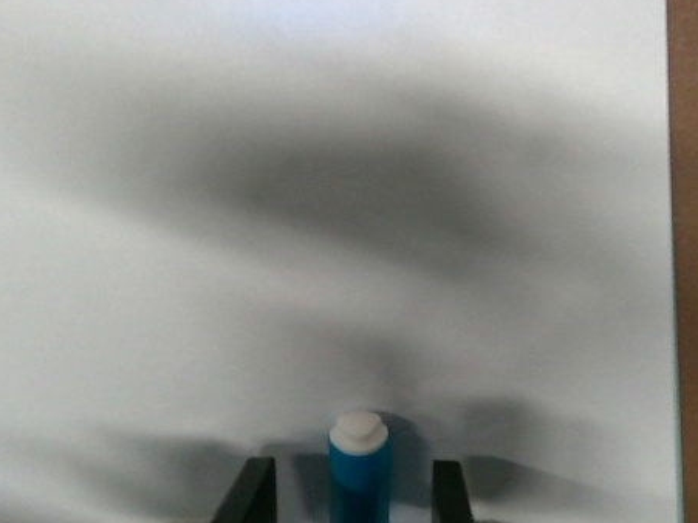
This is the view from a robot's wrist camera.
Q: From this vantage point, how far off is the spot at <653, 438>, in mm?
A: ~154 mm
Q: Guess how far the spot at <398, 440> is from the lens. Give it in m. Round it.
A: ~0.16 m
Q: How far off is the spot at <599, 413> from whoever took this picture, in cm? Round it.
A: ~15 cm
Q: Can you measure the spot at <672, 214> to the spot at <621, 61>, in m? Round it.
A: ~0.04 m
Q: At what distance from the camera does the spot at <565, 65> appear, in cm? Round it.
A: ~13 cm
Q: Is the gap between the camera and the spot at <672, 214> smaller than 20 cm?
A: yes
